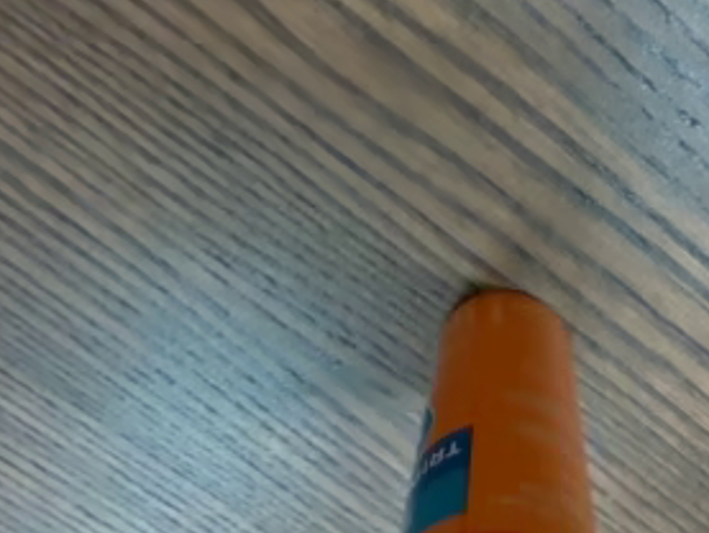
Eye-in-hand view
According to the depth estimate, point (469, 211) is 15.8 cm from the camera.
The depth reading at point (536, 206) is 15.5 cm.
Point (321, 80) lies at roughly 15.4 cm from the camera.
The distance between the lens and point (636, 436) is 16.9 cm.
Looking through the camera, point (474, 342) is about 14.4 cm away.
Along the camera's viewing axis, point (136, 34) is 15.7 cm out.
